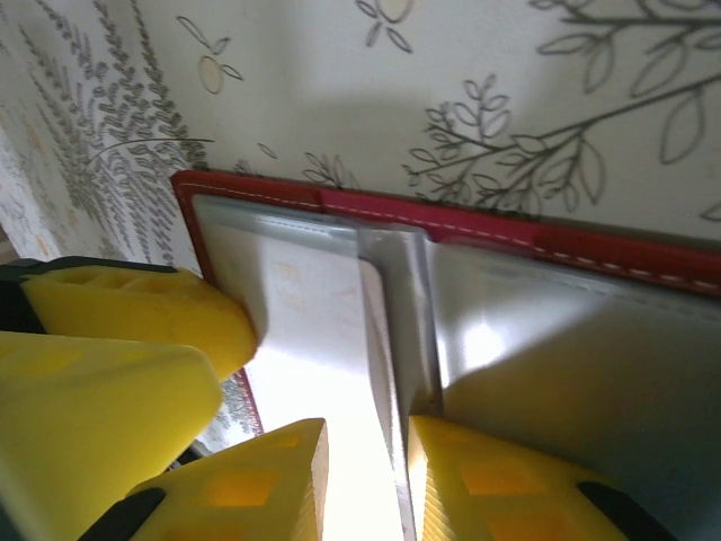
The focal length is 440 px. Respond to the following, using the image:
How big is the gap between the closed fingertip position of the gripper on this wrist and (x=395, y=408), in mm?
8

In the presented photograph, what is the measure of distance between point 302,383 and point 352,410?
18mm

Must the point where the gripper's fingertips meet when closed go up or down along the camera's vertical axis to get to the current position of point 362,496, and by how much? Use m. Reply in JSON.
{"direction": "down", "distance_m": 0.031}

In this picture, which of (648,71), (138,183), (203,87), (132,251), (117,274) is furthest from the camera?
(132,251)

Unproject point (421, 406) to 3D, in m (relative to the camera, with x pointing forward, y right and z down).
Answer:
(0.088, 0.012, 0.027)

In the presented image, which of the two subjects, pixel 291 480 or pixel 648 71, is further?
pixel 291 480

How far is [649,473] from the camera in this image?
6.2 centimetres

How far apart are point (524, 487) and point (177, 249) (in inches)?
5.27

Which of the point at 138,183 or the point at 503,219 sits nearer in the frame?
the point at 503,219

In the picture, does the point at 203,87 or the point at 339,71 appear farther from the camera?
the point at 203,87

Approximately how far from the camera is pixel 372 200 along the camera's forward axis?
3.06 inches

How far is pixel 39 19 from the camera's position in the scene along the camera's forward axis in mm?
145

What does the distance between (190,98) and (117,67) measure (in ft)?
0.122

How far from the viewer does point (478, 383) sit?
0.076 metres

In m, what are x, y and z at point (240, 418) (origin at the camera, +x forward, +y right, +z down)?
(0.198, -0.056, 0.067)

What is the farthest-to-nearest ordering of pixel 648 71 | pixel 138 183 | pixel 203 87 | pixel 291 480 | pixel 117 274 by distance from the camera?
pixel 138 183 > pixel 117 274 > pixel 203 87 > pixel 291 480 > pixel 648 71

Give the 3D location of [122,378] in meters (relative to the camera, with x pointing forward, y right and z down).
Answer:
(0.080, -0.044, 0.020)

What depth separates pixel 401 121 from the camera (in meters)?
0.068

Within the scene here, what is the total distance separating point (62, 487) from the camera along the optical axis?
0.074m

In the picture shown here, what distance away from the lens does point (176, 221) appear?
0.145 meters

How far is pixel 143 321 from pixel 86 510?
0.049 meters

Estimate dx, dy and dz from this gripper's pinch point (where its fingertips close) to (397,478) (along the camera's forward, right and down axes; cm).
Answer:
(1.4, 0.7, 1.6)

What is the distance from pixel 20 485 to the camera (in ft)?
0.232

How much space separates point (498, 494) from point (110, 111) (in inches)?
5.99

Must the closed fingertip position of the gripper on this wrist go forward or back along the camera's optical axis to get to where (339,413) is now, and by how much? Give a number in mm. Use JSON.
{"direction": "forward", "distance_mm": 19}

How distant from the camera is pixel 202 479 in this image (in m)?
0.066

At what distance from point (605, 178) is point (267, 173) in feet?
0.226
